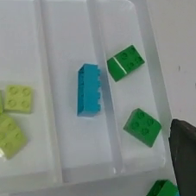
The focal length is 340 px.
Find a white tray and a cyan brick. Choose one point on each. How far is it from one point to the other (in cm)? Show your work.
White tray: pixel (154, 78), depth ≈ 49.5 cm
Cyan brick: pixel (90, 88), depth ≈ 43.4 cm
Difference across the image ≈ 9.4 cm
Depth difference = 49.5 - 43.4 = 6.1 cm
Total distance = √(difference across the image² + depth difference²) = √(9.4² + 6.1²) = 11.2 cm
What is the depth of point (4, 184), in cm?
40.0
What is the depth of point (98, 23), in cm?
49.7
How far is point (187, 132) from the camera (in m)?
0.12
